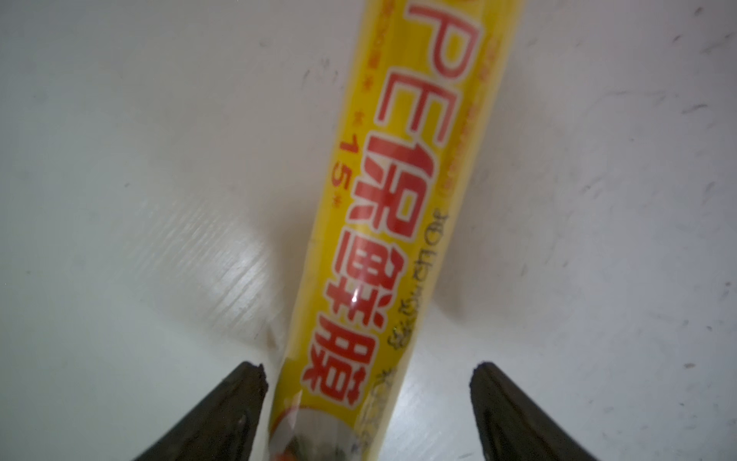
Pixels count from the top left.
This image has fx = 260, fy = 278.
Operator: What left-right shift would put the TCP in line with the yellow PE wrap roll, in inches? Just the number. Count left as positive.
Robot: -0.5
Operator: Camera frame question: should the TCP go up or down to point at the yellow PE wrap roll?
Robot: up
Operator: Can you tell how far the yellow PE wrap roll is from the camera, in inches? Just the number.
Robot: 2.1
